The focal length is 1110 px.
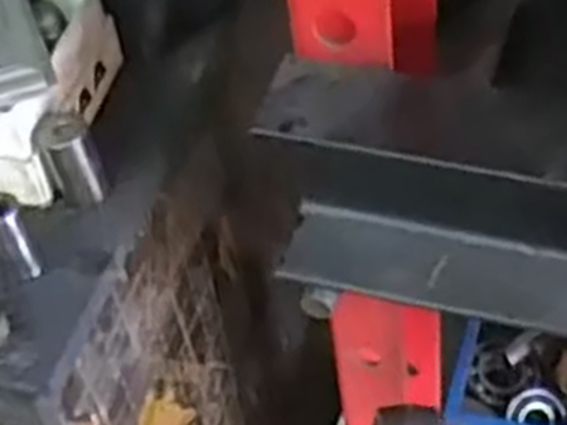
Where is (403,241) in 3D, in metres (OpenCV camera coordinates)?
(0.066, 0.016, 0.606)

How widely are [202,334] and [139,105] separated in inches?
7.51

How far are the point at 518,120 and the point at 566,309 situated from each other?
11.2 cm

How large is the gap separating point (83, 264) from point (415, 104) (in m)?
0.233

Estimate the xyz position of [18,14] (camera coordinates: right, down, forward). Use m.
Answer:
(-0.157, -0.119, 0.678)

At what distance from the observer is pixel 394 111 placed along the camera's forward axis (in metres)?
0.521

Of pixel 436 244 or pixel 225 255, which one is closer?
pixel 436 244

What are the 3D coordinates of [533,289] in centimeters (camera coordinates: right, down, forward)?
(12.9, 4.0, 56.5)

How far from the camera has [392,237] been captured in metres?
0.608

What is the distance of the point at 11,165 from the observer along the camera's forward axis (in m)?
0.673

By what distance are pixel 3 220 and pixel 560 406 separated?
550 mm

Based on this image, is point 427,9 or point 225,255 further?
point 225,255

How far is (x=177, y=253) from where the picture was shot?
0.765 metres

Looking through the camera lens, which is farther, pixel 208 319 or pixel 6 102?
pixel 208 319

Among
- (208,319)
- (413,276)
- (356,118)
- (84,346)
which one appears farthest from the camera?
(208,319)

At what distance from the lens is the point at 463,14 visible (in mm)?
607

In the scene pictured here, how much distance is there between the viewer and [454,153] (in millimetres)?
488

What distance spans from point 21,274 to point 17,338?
0.042 m

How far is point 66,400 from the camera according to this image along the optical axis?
636mm

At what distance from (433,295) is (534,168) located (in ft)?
0.399

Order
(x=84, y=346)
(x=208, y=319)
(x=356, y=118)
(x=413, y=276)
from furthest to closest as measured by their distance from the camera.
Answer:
(x=208, y=319) > (x=84, y=346) > (x=413, y=276) > (x=356, y=118)

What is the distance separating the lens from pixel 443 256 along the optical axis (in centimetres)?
59.4

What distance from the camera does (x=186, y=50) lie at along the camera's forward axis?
0.755m
